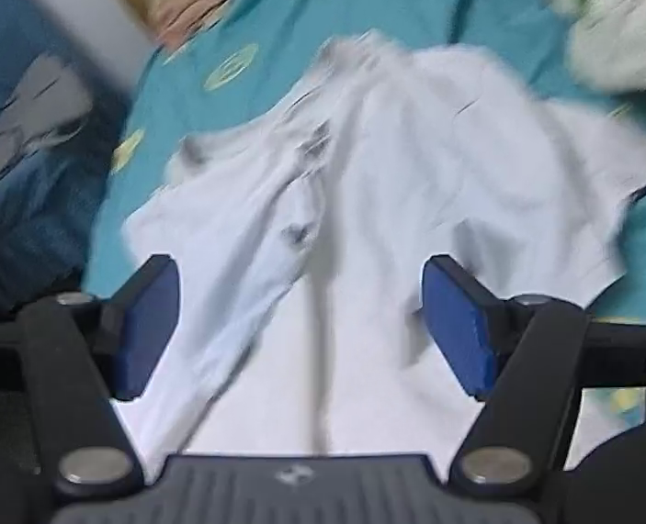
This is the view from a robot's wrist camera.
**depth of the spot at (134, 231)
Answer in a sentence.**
I'd say 0.639 m.

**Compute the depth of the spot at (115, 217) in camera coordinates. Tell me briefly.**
Around 0.790 m.

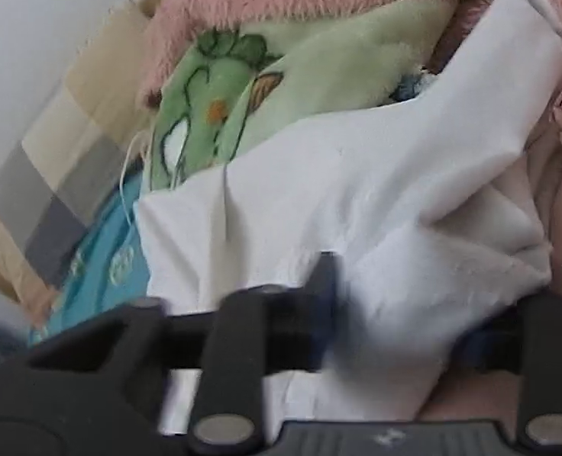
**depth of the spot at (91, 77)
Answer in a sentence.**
I'd say 1.150 m.

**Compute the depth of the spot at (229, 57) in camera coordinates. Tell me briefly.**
Around 0.420 m.

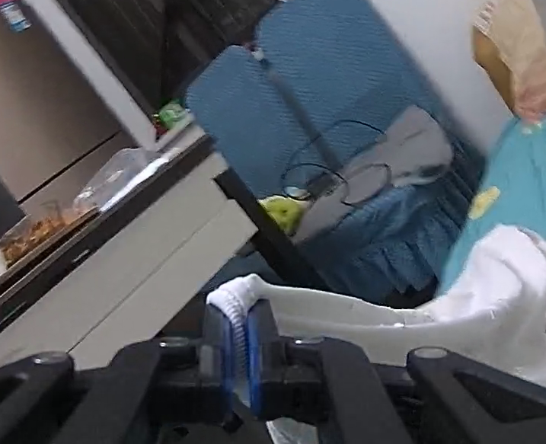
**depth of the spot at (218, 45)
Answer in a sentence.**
I'd say 1.821 m.

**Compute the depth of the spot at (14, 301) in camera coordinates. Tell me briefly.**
Around 0.713 m.

